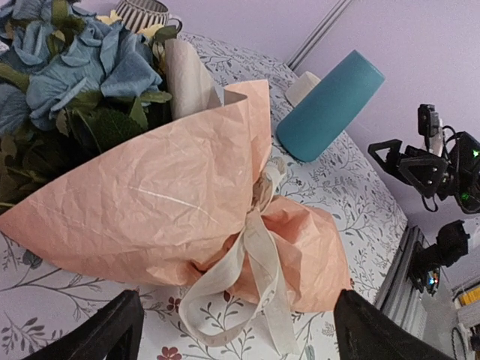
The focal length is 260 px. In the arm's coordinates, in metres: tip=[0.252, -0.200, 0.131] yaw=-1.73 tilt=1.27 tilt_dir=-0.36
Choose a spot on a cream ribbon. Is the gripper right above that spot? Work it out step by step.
Cream ribbon: at (256, 241)
Where the gripper would land: (154, 333)
Gap right in the image ≈ 0.049 m
Gap up in the image ≈ 0.071 m
Image right, in the arm's axes = (cos(yaw), sin(yaw)) = (cos(-1.73), sin(-1.73)) = (-0.159, -0.987)
Image up, in the arm's axes = (-sin(yaw), cos(yaw)) = (0.987, -0.159)
Move = gap right × image right + gap up × image up = 0.049 × (-0.159, -0.987) + 0.071 × (0.987, -0.159) = (0.062, -0.060) m
New position = tip + move = (0.252, -0.200) + (0.062, -0.060) = (0.314, -0.260) m
Distance to move = √(0.062² + (-0.060)²) = 0.086 m
Lined up (within 0.02 m)? 0.086 ≥ 0.02, so no
